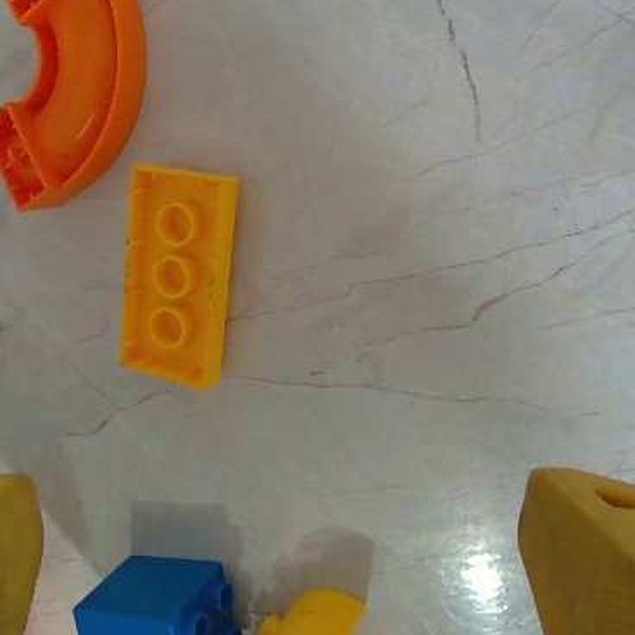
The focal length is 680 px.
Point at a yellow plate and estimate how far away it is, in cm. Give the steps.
Location: (180, 275)
Opposite edges: (169, 380), (186, 170)
Apparent span = √((186 - 169)² + (380 - 170)²) = 211 px
Actual span ≈ 6.4 cm
Distance from the camera = focal length · actual span / apparent span = 680 · 6.4 / 211 = 20.6 cm
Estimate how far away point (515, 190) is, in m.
0.17
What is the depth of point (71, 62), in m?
0.21
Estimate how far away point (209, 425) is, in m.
0.22
